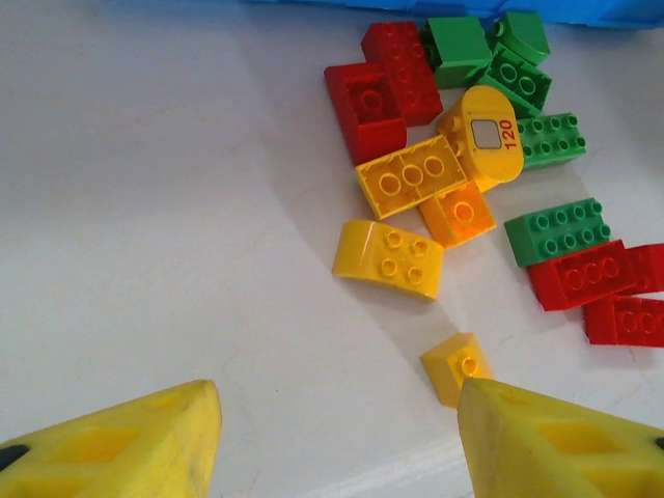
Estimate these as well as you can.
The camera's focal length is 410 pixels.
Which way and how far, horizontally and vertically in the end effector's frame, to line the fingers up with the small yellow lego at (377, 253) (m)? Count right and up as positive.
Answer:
[+0.021, -0.026]
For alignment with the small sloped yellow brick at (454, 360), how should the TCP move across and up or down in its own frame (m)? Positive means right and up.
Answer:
[+0.061, -0.071]
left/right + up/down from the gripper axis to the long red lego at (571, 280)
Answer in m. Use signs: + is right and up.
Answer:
[+0.147, -0.056]
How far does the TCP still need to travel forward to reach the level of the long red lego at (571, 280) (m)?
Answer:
0.152
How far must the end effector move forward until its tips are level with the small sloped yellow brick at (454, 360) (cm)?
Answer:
9.6
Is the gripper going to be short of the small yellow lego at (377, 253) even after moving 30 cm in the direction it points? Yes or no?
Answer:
no
